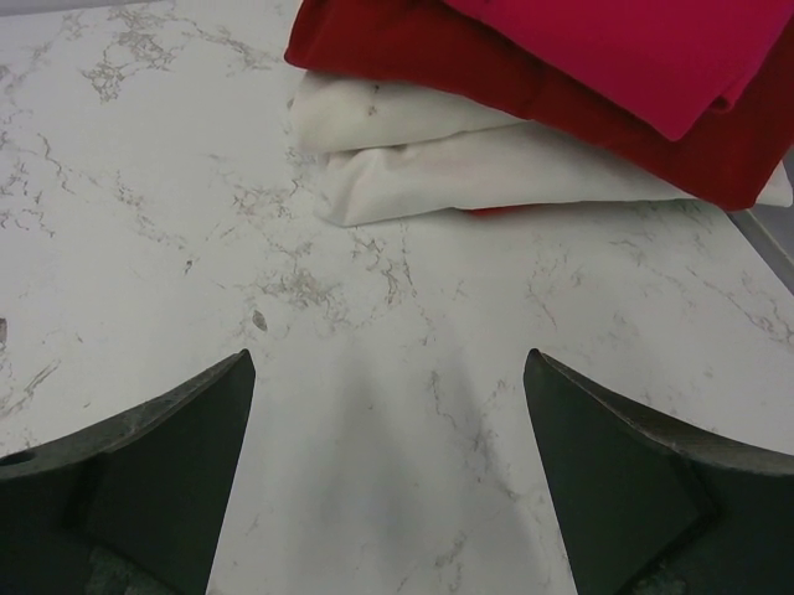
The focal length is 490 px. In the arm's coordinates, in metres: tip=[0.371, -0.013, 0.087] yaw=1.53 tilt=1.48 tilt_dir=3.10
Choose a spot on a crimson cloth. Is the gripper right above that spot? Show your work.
Crimson cloth: at (417, 42)
Spot straight below the gripper: (388, 446)
Error right in the image ~ 0.013 m
Error up in the image ~ 0.140 m
Image right, in the arm's axes = (cos(yaw), sin(yaw)) = (cos(1.53), sin(1.53)) = (0.041, 0.999)
Image up, in the arm's axes = (-sin(yaw), cos(yaw)) = (-0.999, 0.041)
Move = error right * image right + error up * image up = 0.013 * (0.041, 0.999) + 0.140 * (-0.999, 0.041) = (-0.139, 0.019) m
Goal = tip + move = (0.371, -0.013) + (-0.139, 0.019) = (0.232, 0.006) m
Length of the move = sqrt((-0.139)**2 + 0.019**2) = 0.140 m
Lined up (within 0.02 m)? 0.140 >= 0.02, so no
